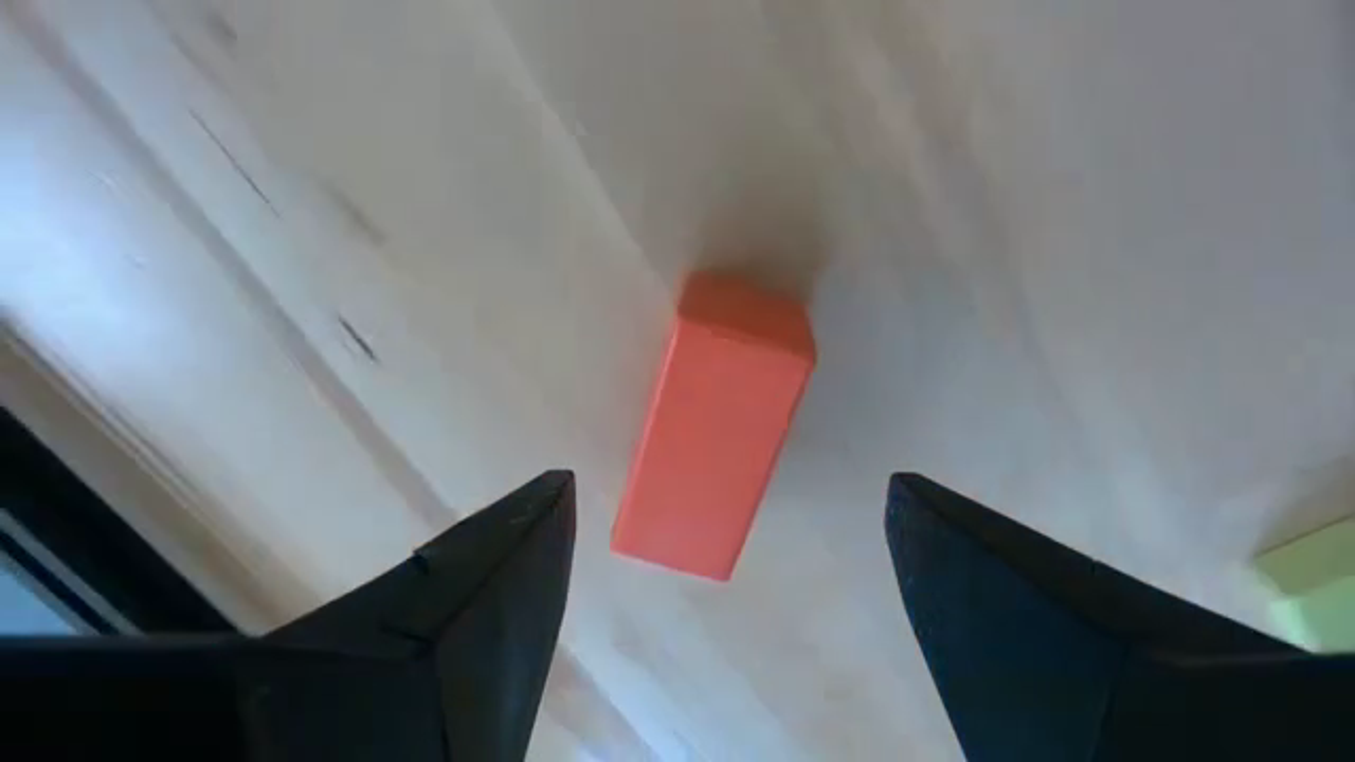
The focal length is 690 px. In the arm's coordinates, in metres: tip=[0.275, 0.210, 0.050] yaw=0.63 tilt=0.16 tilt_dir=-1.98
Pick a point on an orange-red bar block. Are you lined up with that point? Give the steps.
Orange-red bar block: pixel (716, 424)
Spot straight below the gripper: (754, 412)
Error right in the picture ≈ -0.007 m
Error up in the picture ≈ -0.003 m
Picture right, in the arm's axes = (cos(yaw), sin(yaw)) = (cos(0.63), sin(0.63)) = (0.808, 0.589)
Picture up, in the arm's axes = (-sin(yaw), cos(yaw)) = (-0.589, 0.808)
Move = error right · picture right + error up · picture up = -0.007 · (0.808, 0.589) + (-0.003) · (-0.589, 0.808) = (-0.004, -0.007) m
Target = tip + move = (0.275, 0.210) + (-0.004, -0.007) = (0.271, 0.203) m
Length of the move = √((-0.004)² + (-0.007)²) = 0.008 m
Lined up (within 0.02 m)? 0.008 < 0.02, so yes
